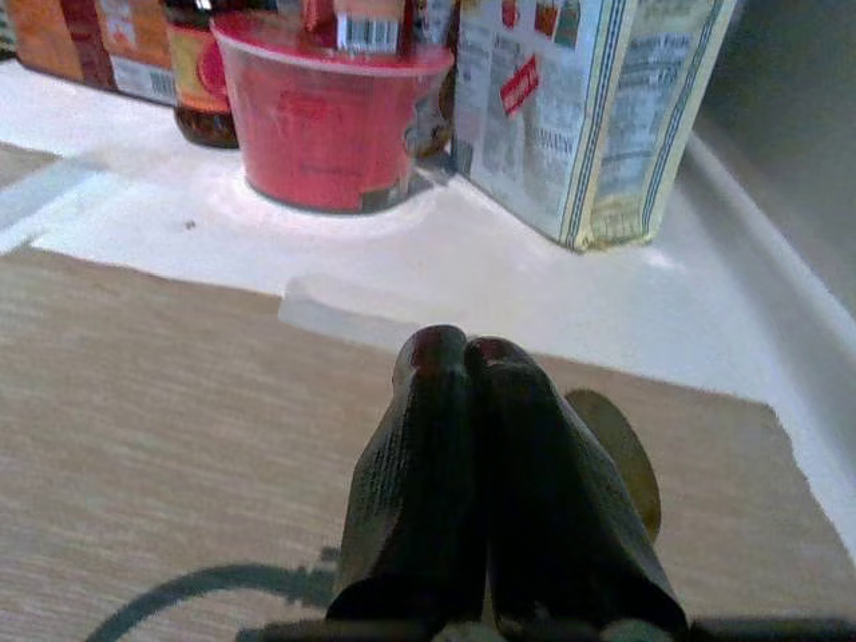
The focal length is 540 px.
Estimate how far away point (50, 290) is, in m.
0.212
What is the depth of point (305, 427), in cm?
17.5
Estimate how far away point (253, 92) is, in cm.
26.8
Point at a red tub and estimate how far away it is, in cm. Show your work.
Position in the image: (329, 119)
Endpoints: (298, 206), (330, 49)
Span in the image = √((330 - 298)² + (206 - 49)²) = 160 px
Physical span ≈ 8.3 cm
Depth = focal length × physical span / span in the image = 540 × 8.3 / 160 = 28.0 cm
